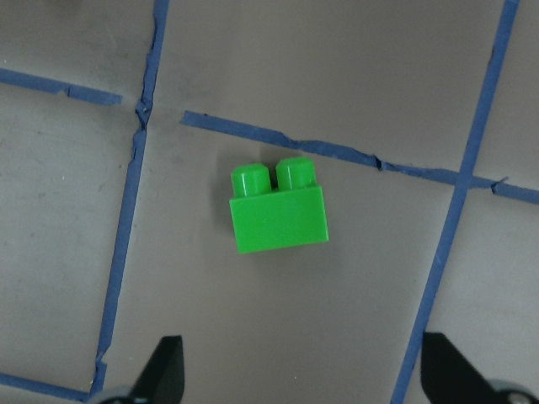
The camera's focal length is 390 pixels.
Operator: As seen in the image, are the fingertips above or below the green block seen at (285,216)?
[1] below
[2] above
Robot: 1
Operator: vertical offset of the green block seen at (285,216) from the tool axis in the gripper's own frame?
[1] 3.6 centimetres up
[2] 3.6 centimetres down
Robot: 1
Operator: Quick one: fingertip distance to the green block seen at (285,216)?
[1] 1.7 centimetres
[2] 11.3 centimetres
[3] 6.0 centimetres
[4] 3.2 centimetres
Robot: 2
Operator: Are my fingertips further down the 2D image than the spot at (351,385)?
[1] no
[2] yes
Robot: 1
